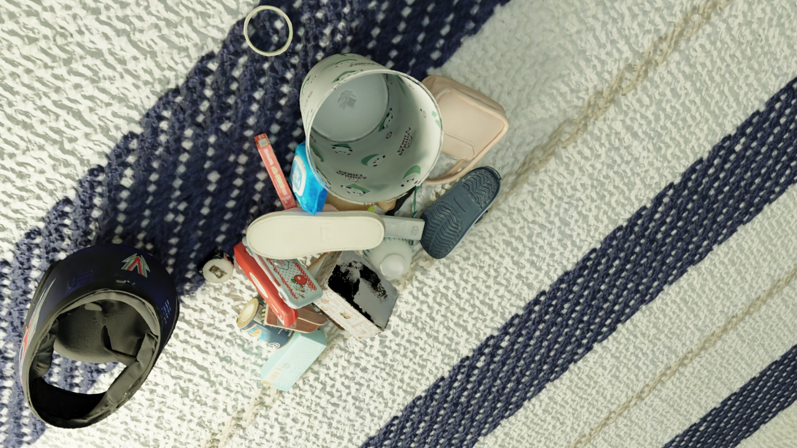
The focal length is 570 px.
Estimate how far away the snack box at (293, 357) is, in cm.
135.7
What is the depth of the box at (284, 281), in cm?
117.6
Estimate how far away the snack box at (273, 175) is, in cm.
112.5
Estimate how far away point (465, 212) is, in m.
1.232
